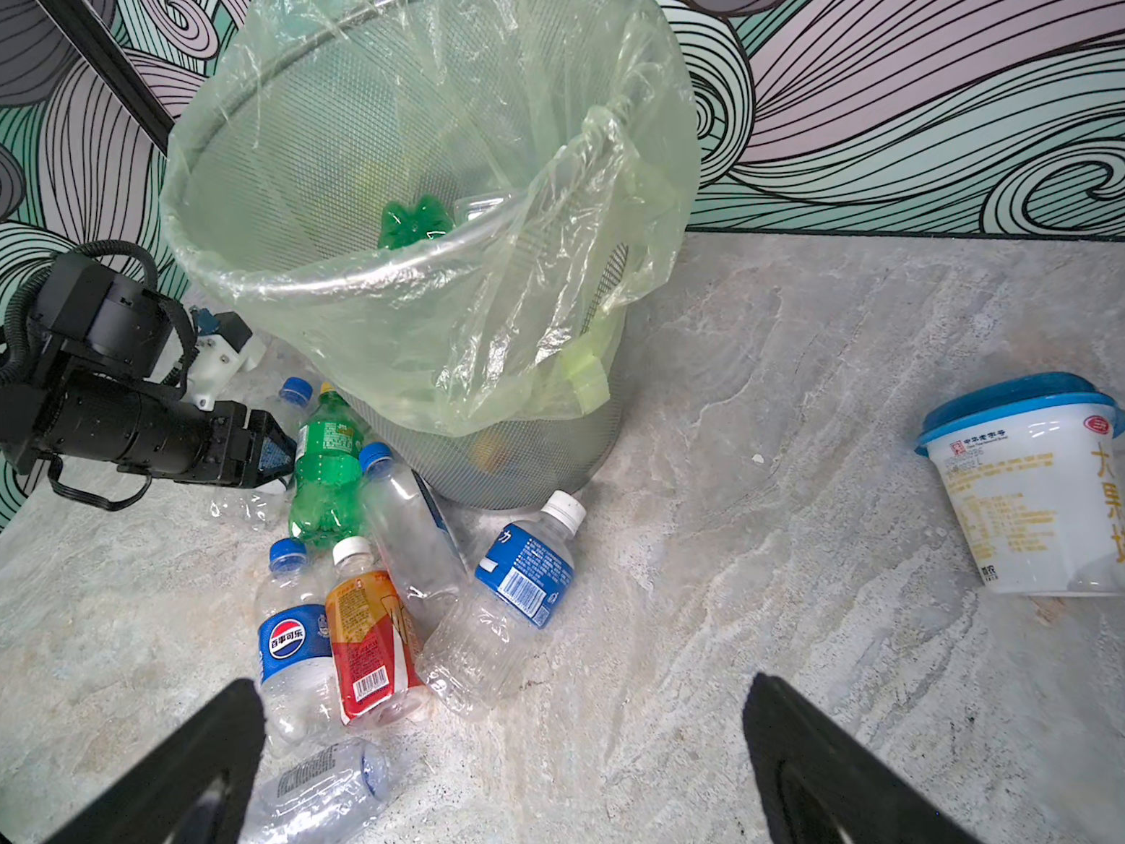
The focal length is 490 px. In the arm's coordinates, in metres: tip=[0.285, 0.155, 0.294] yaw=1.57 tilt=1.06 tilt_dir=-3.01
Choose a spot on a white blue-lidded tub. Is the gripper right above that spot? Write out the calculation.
White blue-lidded tub: pixel (1019, 441)
Where the gripper would land: (595, 750)
Gap right in the picture ≈ 0.270 m
Gap up in the picture ≈ 0.141 m
Picture right, in the arm's axes = (cos(yaw), sin(yaw)) = (cos(1.57), sin(1.57)) = (0.001, 1.000)
Picture up, in the arm's axes = (-sin(yaw), cos(yaw)) = (-1.000, 0.001)
Move = gap right · picture right + gap up · picture up = 0.270 · (0.001, 1.000) + 0.141 · (-1.000, 0.001) = (-0.141, 0.270) m
New position = tip + move = (0.285, 0.155) + (-0.141, 0.270) = (0.144, 0.425) m
Length of the move = √((-0.141)² + 0.270²) = 0.305 m
Lined up (within 0.02 m)? 0.305 ≥ 0.02, so no
